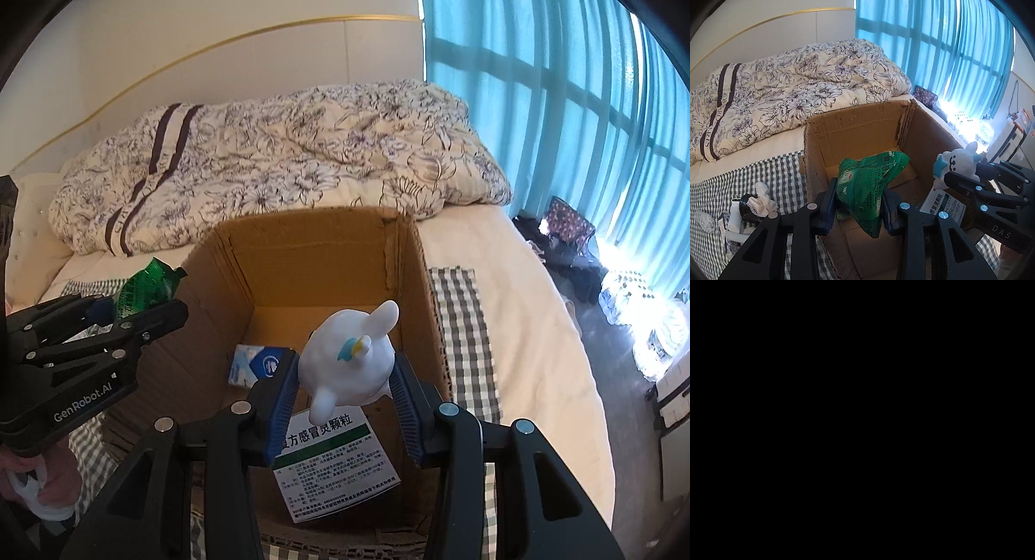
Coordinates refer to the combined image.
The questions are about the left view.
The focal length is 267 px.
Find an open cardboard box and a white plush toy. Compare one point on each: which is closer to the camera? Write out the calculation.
Open cardboard box: pixel (311, 241), depth ≈ 28.8 cm
White plush toy: pixel (351, 362), depth ≈ 9.3 cm
Depths: 9.3 < 28.8
Answer: white plush toy
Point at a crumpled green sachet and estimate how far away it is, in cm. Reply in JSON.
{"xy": [145, 286], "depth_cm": 11.5}
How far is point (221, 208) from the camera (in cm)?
49.6
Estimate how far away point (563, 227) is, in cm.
122.4
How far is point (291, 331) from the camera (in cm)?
33.8
